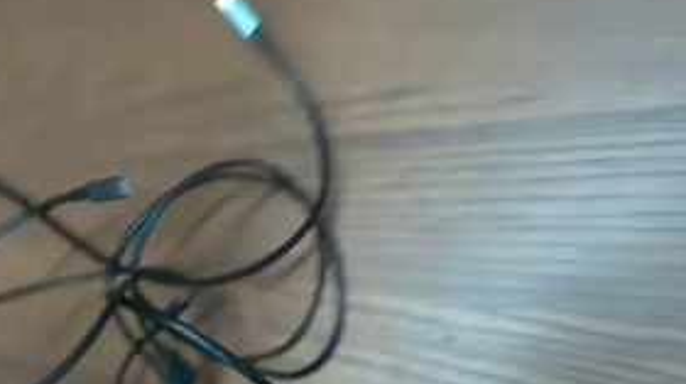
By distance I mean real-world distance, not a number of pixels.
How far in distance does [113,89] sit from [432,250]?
0.237 m

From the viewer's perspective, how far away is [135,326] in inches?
19.47

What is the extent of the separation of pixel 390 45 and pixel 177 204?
16.4 cm

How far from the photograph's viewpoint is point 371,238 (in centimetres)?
46.0

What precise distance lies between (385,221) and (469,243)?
0.162 ft

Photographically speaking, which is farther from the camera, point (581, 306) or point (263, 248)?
point (263, 248)

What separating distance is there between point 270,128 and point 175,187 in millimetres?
72

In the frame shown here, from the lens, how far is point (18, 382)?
513mm

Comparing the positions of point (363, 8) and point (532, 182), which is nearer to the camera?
point (532, 182)

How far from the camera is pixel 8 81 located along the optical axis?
54.7 centimetres

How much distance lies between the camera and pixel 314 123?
0.480 metres

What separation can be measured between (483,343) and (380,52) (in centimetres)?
17.9

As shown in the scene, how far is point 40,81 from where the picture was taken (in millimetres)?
540

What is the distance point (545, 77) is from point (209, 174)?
20.9cm

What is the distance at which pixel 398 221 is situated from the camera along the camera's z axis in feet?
1.501

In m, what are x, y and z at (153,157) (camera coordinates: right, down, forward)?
(-0.121, -0.022, 0.508)

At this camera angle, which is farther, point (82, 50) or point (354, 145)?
point (82, 50)

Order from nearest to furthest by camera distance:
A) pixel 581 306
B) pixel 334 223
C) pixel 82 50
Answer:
1. pixel 581 306
2. pixel 334 223
3. pixel 82 50

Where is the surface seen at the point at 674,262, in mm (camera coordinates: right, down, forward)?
(172, 37, 413)

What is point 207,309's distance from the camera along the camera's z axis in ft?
1.585

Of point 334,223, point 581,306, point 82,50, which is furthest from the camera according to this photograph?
point 82,50

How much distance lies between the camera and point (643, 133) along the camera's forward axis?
42.6 cm

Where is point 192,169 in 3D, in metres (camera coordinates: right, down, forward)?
(-0.094, -0.014, 0.499)
